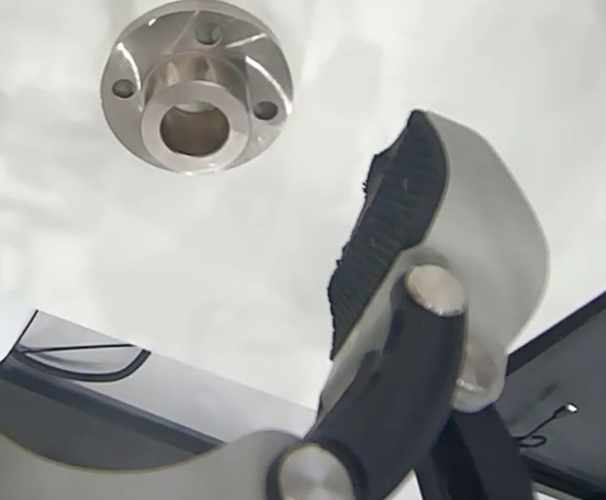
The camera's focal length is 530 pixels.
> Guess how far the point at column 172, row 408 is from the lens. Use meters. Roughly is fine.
The point at column 172, row 408 sits about 1.32 m away.
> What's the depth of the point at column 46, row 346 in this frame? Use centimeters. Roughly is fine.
113 cm from the camera.
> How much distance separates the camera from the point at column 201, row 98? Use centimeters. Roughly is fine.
Roughly 13 cm from the viewpoint.
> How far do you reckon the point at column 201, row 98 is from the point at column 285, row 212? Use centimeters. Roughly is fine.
~7 cm
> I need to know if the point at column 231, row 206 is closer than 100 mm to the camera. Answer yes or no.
No.
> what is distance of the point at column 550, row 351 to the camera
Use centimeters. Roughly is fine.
It's 60 cm away.
